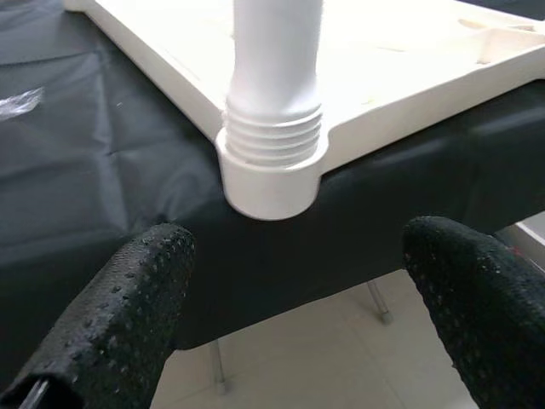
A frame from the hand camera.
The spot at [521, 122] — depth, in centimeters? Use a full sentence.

The camera sees the spot at [521, 122] at a depth of 24.1 centimeters.

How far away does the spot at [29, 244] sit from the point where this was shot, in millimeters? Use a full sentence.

Relative to the camera, the spot at [29, 244] sits at a depth of 154 millimeters.

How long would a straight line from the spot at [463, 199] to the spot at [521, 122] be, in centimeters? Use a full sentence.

The 3D distance between the spot at [463, 199] and the spot at [521, 122] comes to 7.1 centimeters.

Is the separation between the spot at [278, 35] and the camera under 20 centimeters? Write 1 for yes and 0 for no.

1

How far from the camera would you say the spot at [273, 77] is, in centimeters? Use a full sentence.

Along the camera's viewing axis, the spot at [273, 77] is 13.8 centimeters out.

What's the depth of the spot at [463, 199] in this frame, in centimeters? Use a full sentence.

In this image, the depth of the spot at [463, 199] is roughly 23.4 centimeters.

